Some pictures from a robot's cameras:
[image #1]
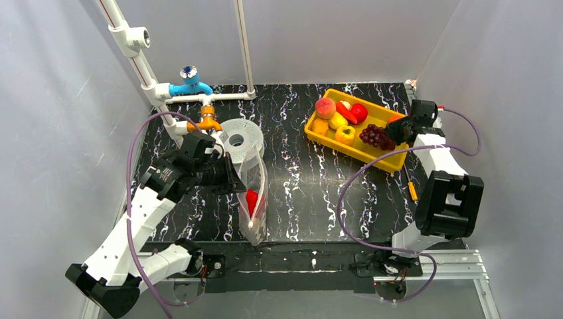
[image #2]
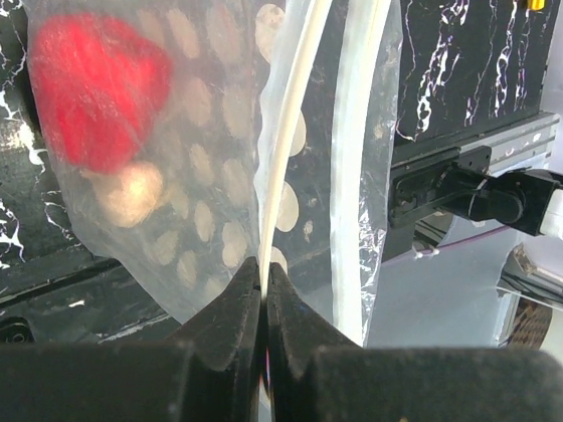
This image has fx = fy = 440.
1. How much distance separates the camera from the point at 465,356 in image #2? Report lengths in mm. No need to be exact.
33 millimeters.
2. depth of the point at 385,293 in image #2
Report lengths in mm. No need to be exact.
612 millimeters.
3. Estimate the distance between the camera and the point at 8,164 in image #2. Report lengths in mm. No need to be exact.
283 millimeters.
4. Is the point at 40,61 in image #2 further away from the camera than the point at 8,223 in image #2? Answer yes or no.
No.
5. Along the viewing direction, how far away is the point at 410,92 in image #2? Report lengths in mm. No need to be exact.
496 millimeters.
